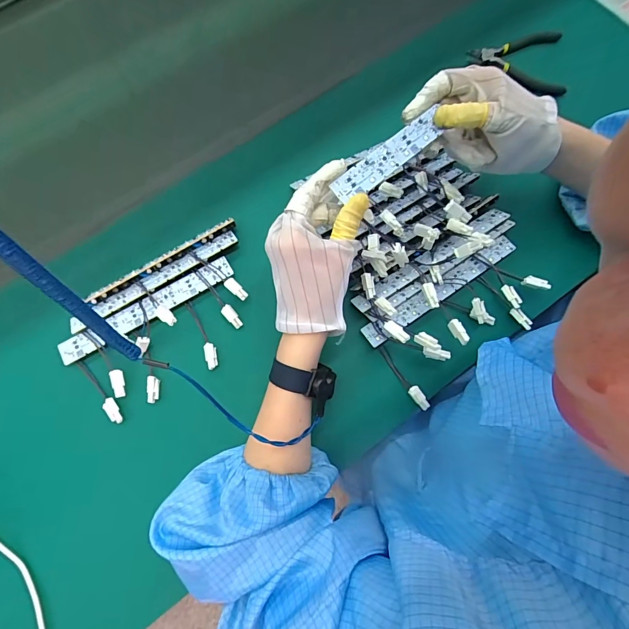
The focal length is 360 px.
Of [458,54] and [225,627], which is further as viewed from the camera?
[458,54]

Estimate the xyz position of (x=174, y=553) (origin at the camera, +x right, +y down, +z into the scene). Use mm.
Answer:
(-105, 180, 274)

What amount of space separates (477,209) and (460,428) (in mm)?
245

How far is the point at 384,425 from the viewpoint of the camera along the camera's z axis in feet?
1.204

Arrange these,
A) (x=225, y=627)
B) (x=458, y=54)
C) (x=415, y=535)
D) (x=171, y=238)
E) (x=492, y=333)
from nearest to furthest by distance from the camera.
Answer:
(x=415, y=535)
(x=225, y=627)
(x=492, y=333)
(x=171, y=238)
(x=458, y=54)

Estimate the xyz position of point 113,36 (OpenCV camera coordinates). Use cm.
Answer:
(-29.4, -40.6, 53.0)

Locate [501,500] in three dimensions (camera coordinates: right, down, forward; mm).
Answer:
(102, 102, 199)

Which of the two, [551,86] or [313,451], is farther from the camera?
[551,86]

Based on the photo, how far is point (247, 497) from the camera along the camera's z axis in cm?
28.6

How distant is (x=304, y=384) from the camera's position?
1.000ft

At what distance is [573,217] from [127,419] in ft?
1.695

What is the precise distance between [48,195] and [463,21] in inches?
21.74

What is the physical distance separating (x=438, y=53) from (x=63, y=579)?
28.09 inches

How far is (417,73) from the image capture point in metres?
0.464

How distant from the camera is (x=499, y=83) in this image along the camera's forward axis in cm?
30.8

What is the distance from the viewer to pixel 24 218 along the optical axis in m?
0.403

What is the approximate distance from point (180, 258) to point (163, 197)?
0.089 m

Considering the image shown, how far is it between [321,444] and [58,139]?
44.5 centimetres

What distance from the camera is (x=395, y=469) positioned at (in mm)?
354

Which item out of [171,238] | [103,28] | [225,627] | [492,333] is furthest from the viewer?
[103,28]

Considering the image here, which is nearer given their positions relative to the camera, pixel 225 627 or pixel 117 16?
pixel 225 627

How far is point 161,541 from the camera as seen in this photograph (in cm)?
28.5

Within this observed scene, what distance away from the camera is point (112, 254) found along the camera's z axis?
41.6 cm
